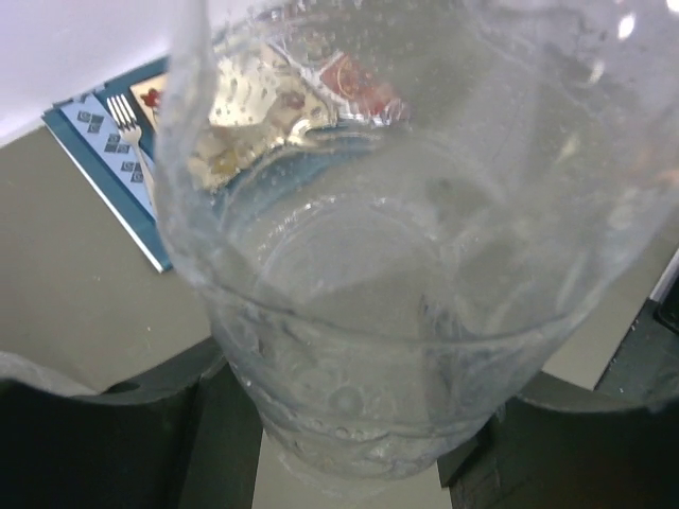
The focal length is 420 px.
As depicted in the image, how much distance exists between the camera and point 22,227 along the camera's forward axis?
46.7cm

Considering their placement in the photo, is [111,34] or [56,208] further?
[111,34]

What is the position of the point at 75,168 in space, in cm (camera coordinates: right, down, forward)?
(-33.4, -10.8, 50.9)

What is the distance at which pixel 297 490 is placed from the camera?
0.368 m

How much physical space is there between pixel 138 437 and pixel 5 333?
481mm

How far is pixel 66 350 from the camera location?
0.409m

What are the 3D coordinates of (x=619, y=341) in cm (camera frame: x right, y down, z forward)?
(30.3, 9.6, 45.3)

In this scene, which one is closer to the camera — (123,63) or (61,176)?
(61,176)

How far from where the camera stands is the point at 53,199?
48.7 cm

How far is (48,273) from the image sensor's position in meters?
0.444

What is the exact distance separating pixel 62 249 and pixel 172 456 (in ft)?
1.603

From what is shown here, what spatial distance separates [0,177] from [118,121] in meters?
0.151

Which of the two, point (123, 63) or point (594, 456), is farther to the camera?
point (123, 63)

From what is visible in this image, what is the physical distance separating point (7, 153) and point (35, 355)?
0.277 m

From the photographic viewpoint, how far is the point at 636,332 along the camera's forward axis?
458 millimetres

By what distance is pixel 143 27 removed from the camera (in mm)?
591

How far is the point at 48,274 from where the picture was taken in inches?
17.47

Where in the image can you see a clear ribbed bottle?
(361, 265)
